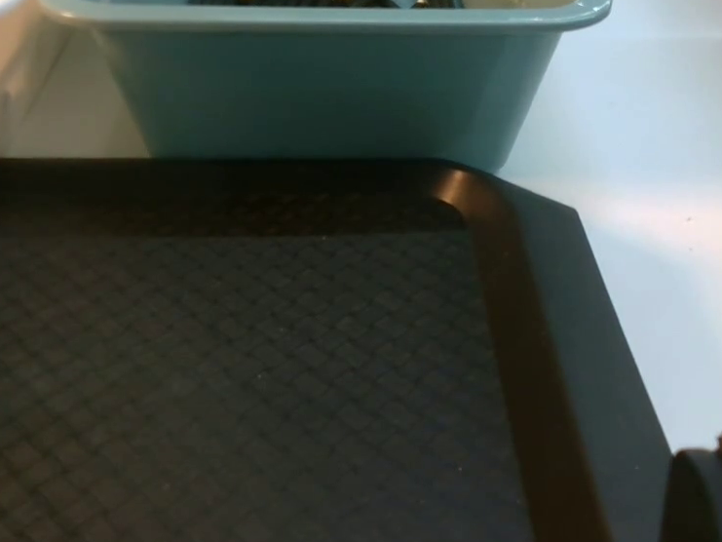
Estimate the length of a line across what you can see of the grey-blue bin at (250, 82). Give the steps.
Real span ≈ 17.9 cm
Edges: (98, 42), (556, 42)
Span in pixels = 556 − 98 = 458 px
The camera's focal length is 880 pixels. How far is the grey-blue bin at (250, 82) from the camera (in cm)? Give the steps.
Depth = focal length × real span / span in pixels = 880 × 17.9 / 458 = 34.4 cm
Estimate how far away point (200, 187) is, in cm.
38.6
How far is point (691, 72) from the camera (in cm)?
49.9
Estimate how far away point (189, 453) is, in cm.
27.9
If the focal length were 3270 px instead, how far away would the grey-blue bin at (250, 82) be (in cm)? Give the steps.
Depth = focal length × real span / span in pixels = 3270 × 17.9 / 458 = 127.8 cm
